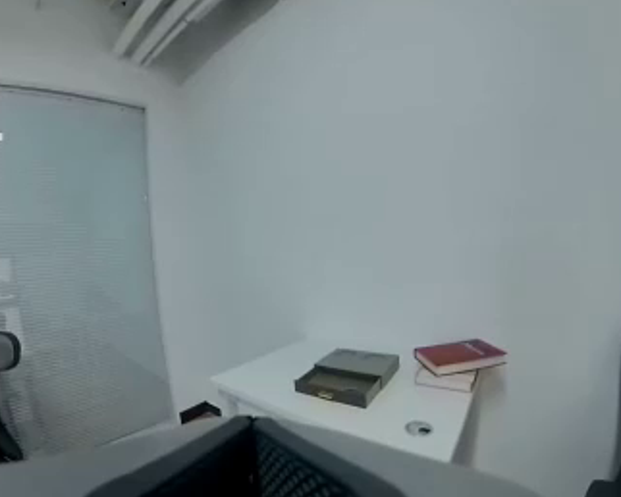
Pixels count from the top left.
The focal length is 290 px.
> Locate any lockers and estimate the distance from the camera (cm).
I can't spot any lockers.
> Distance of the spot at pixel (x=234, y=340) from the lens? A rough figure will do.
Approximately 173 cm
